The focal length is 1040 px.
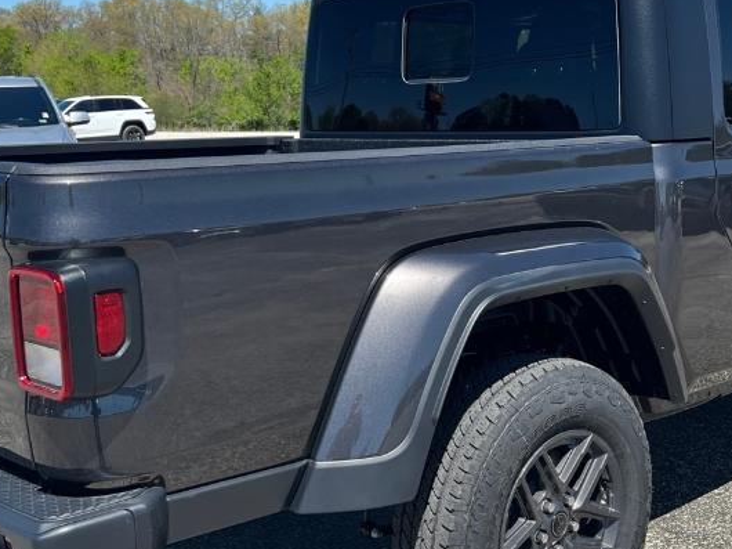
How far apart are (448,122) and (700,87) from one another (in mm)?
888

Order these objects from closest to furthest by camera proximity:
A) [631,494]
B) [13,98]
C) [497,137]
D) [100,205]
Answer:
[100,205] < [631,494] < [497,137] < [13,98]

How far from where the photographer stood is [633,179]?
2980mm

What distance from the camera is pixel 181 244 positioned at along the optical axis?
2093 millimetres

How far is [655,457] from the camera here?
4389 millimetres

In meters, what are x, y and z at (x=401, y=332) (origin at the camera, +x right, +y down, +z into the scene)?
(0.08, 0.13, 2.38)

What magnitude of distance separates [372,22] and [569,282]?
170 centimetres

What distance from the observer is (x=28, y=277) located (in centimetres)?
203

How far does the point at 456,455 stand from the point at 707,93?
58.7 inches

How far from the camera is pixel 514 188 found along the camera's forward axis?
2.69 meters

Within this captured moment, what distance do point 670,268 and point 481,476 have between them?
99cm

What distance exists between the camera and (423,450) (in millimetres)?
2410

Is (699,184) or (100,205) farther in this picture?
(699,184)

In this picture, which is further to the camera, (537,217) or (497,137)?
(497,137)

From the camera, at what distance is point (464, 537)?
2.47 m

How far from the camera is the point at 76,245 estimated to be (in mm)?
1997

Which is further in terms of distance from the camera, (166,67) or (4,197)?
(166,67)

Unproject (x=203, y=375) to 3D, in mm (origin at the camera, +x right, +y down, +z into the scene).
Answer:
(-333, 209, 2165)

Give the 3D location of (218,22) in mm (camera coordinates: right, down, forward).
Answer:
(-11046, -18950, 80383)

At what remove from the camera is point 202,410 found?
7.16ft

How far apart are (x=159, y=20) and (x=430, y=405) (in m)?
82.8

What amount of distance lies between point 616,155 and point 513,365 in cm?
69

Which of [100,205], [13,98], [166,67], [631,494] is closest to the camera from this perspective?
[100,205]
